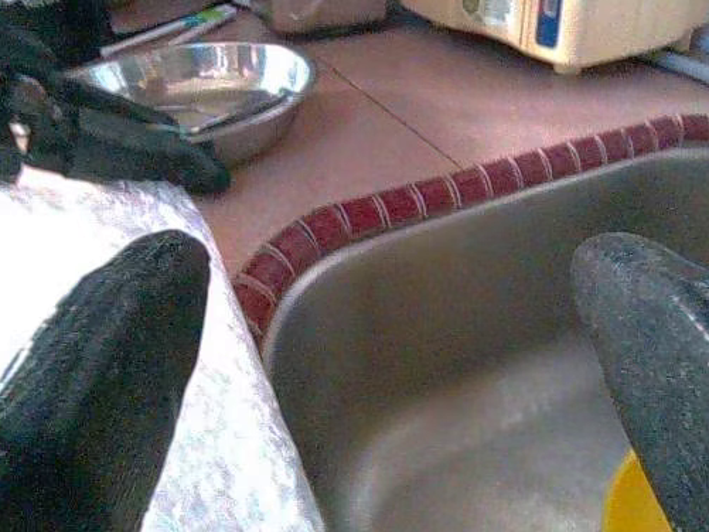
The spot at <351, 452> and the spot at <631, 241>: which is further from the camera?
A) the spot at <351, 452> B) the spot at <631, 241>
A
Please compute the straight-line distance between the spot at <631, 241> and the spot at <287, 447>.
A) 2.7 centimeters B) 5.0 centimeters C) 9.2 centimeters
C
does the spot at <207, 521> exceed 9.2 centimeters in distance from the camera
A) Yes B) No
A
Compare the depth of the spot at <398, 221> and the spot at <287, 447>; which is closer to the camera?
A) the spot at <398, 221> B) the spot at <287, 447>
B
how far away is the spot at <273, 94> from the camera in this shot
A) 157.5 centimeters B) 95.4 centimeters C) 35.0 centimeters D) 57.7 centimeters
C
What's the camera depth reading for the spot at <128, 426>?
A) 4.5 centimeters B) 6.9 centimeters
B
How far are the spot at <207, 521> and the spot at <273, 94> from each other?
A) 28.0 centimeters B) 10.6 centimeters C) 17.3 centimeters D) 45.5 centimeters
A
